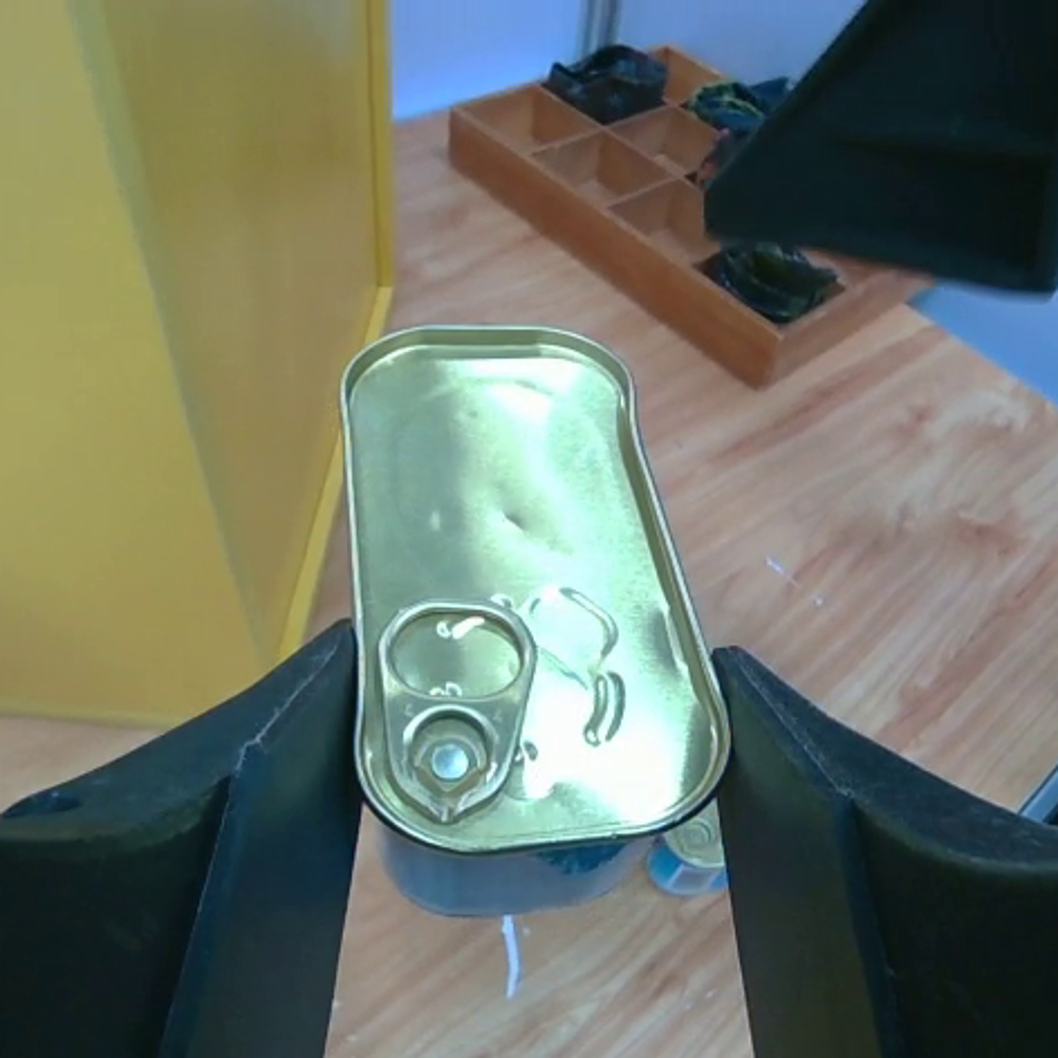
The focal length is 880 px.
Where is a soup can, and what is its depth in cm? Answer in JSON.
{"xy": [543, 727], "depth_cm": 12.6}
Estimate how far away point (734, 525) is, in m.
0.53
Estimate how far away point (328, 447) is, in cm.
49.4
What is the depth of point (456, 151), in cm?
72.4
